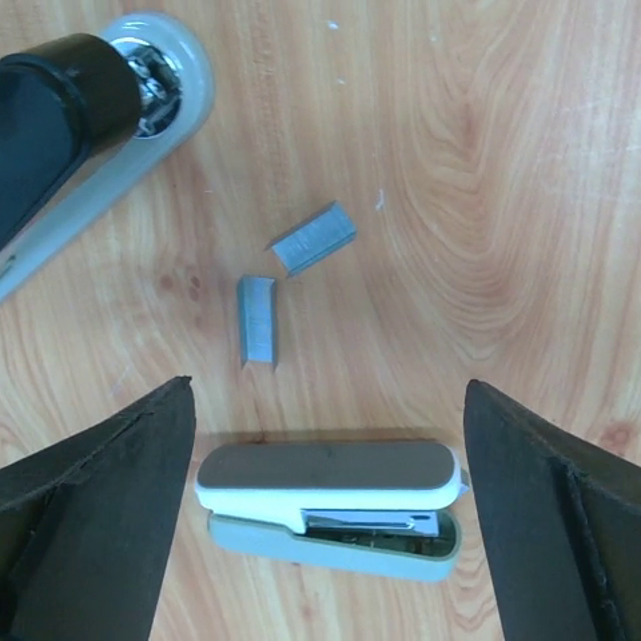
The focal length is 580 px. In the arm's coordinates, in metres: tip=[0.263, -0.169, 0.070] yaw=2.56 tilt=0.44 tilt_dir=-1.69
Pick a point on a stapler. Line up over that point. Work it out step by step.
Stapler: at (333, 506)
Spot straight below the gripper: (365, 293)
Offset right in the image ≈ -0.005 m
Offset up in the image ≈ -0.076 m
Image right, in the arm's axes = (cos(yaw), sin(yaw)) = (cos(2.56), sin(2.56)) = (-0.836, 0.549)
Image up, in the arm's axes = (-sin(yaw), cos(yaw)) = (-0.549, -0.836)
Move = offset right * image right + offset up * image up = -0.005 * (-0.836, 0.549) + (-0.076) * (-0.549, -0.836) = (0.046, 0.061) m
New position = tip + move = (0.263, -0.169) + (0.046, 0.061) = (0.309, -0.108) m
Distance to move = sqrt(0.046^2 + 0.061^2) = 0.076 m
Already lined up (within 0.02 m)? 0.076 >= 0.02, so no
